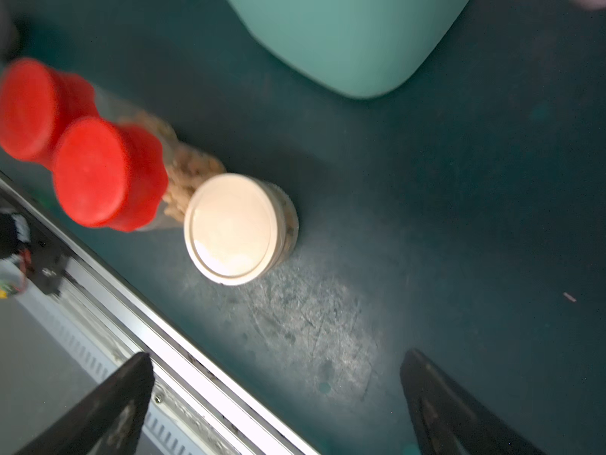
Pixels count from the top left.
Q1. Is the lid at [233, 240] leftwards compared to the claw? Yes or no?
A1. yes

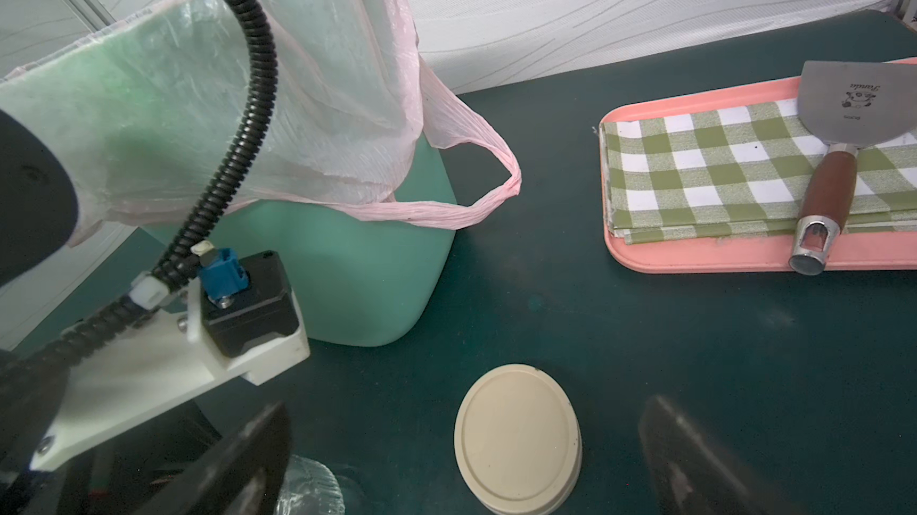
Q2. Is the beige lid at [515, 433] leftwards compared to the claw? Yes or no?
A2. no

